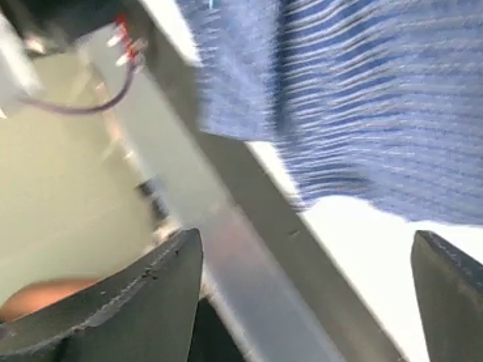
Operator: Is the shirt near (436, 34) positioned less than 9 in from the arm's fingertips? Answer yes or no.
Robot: Yes.
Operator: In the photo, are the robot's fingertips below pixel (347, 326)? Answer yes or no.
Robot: No.
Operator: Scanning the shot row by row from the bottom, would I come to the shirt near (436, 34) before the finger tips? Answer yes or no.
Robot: No.
